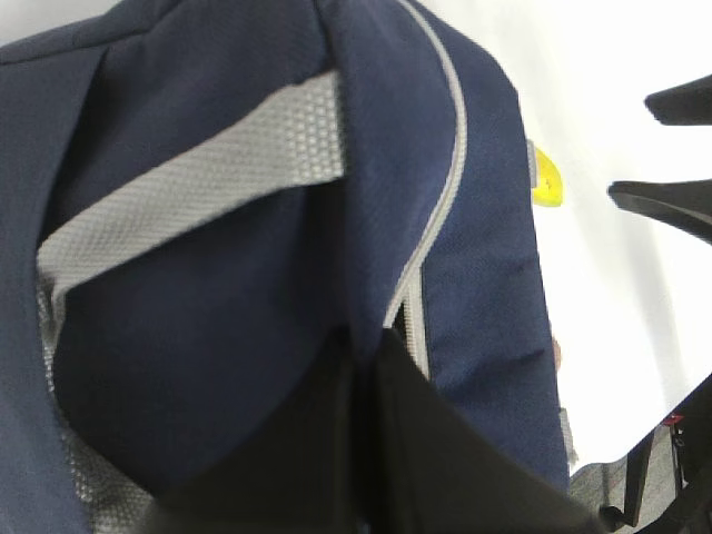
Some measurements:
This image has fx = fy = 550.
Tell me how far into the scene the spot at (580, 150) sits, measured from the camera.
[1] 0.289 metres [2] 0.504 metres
2
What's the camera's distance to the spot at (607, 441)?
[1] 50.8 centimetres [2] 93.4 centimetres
1
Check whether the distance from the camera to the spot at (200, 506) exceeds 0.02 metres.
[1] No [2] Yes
2
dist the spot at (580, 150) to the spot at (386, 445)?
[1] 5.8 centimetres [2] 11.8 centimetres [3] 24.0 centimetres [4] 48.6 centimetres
4
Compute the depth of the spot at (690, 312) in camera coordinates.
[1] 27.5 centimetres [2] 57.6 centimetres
2
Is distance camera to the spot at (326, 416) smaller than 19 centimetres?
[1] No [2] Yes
2
